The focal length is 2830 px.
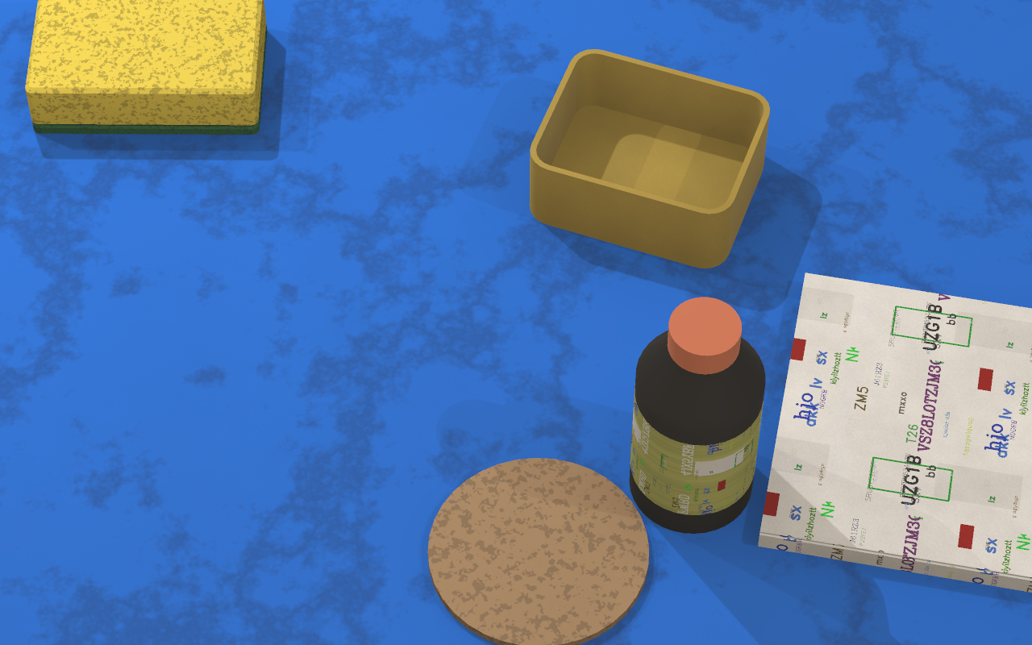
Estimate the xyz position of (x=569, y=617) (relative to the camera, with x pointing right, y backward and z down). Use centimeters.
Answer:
(2.3, -120.5, 12.6)

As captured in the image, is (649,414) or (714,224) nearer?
(649,414)

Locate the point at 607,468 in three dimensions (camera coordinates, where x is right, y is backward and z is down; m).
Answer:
(0.041, -1.256, 0.065)

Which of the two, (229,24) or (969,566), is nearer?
(969,566)

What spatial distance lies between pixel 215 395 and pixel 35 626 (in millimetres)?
139

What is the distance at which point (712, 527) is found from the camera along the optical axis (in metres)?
1.23

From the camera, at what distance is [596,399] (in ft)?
4.19

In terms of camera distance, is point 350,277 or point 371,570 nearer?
point 371,570

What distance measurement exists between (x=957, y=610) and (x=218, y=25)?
456mm

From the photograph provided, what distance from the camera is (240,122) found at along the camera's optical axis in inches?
53.63

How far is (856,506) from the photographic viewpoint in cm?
123.2

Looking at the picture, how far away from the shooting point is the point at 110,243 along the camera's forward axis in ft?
4.37

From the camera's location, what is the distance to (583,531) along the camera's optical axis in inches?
48.47

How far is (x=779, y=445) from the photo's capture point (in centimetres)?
125.1

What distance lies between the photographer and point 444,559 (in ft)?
4.01

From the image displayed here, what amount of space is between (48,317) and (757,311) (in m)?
0.33

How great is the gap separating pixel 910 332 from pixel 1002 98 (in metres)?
0.16
